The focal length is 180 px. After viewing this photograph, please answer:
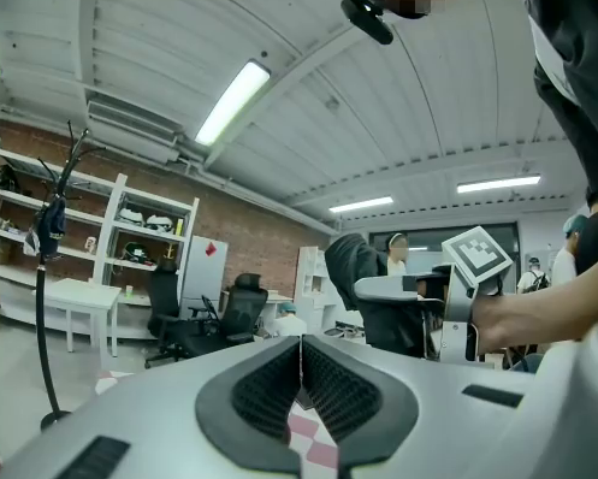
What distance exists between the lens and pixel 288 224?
4404 mm

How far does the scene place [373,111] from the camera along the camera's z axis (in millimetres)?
1675

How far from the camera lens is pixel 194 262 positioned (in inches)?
88.73

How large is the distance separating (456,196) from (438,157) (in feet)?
4.78

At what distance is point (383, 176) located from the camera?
2631 mm

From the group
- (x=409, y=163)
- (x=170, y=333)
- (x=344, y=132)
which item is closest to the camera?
(x=170, y=333)

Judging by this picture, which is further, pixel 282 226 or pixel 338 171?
pixel 282 226

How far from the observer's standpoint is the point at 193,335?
1.52m

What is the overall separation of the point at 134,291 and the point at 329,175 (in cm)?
351.7

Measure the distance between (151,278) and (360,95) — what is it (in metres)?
2.84

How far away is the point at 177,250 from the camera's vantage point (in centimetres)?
251.5

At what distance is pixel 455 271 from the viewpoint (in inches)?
6.20

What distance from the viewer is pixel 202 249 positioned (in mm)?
2351

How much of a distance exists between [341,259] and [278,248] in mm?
3937

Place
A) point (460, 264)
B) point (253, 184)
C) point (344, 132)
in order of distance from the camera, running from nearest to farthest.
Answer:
1. point (460, 264)
2. point (344, 132)
3. point (253, 184)

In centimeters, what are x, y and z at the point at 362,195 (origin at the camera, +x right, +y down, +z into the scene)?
(132.7, -92.2, 361.3)

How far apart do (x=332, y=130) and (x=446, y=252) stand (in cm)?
235.7

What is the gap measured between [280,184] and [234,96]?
7.772 ft

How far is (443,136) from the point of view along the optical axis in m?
1.72

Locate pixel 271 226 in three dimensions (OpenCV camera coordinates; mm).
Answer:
(-623, -286, 4046)

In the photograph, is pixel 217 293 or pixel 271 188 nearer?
pixel 217 293

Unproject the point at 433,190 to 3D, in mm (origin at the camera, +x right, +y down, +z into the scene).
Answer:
(2536, -935, 2905)

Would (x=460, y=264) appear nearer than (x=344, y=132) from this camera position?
Yes
